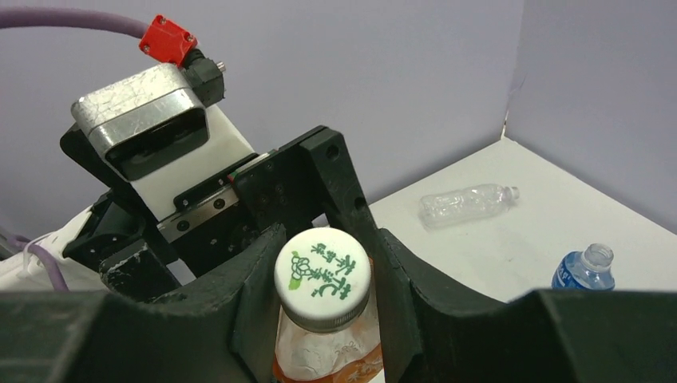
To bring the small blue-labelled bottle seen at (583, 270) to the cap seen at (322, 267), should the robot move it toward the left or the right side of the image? left
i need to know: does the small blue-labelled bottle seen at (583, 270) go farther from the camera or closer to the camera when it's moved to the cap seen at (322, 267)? closer
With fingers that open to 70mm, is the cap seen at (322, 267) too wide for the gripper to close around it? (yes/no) No
